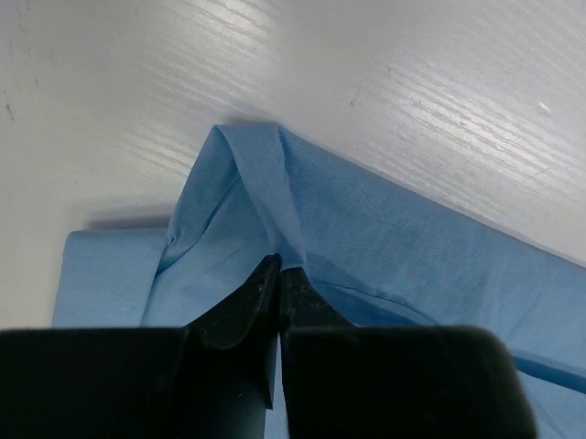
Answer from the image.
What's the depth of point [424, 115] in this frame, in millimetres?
About 135 mm.
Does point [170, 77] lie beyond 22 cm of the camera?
No.
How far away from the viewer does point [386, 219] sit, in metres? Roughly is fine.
About 0.15 m.
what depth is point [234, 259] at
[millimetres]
About 154 mm.
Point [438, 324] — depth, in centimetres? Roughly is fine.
About 17 cm.
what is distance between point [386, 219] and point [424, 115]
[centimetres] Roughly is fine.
About 4 cm.
